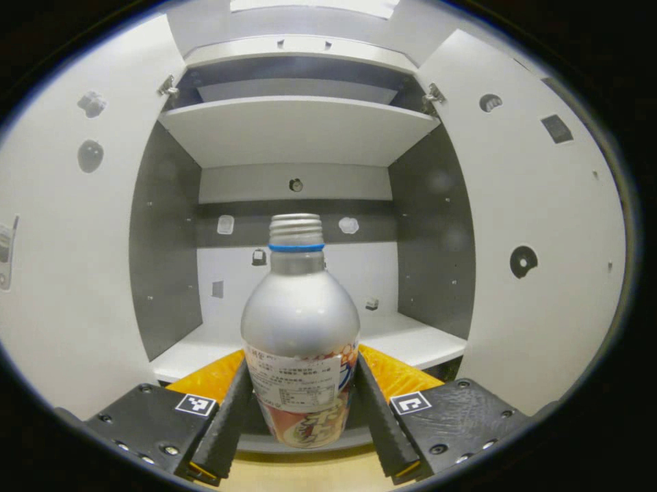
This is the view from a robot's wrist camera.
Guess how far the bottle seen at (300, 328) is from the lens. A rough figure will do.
Approx. 8 cm.
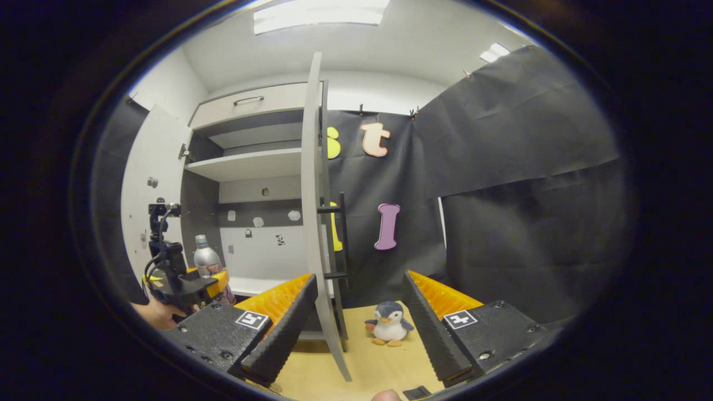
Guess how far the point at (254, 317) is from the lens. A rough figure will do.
Approx. 6 cm.
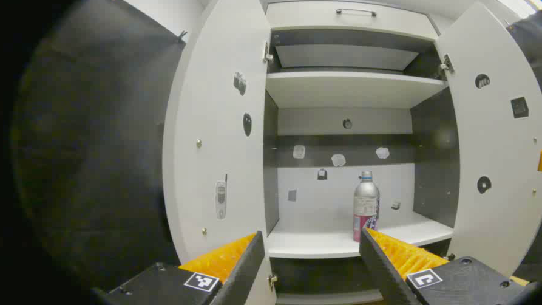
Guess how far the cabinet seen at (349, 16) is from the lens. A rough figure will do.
Approx. 35 cm.
